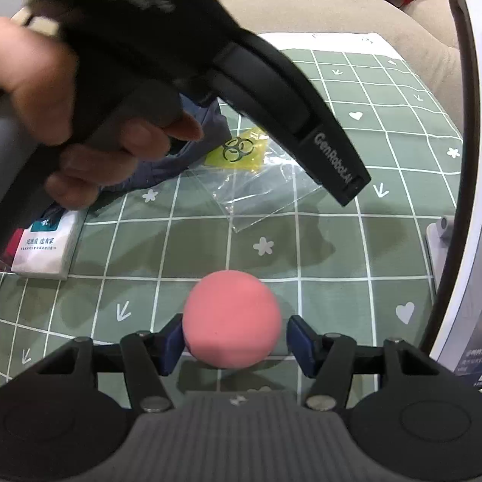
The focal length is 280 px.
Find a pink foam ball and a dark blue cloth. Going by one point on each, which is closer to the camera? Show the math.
Pink foam ball: pixel (231, 318), depth ~ 12.5 cm
Dark blue cloth: pixel (182, 159), depth ~ 21.7 cm
Depths: 12.5 < 21.7
Closer to the camera: pink foam ball
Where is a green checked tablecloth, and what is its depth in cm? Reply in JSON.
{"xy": [337, 257], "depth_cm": 17.7}
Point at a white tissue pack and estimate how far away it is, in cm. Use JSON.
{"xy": [48, 242], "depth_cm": 19.7}
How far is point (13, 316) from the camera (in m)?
0.189
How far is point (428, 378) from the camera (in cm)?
6.2
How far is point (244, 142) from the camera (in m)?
0.225
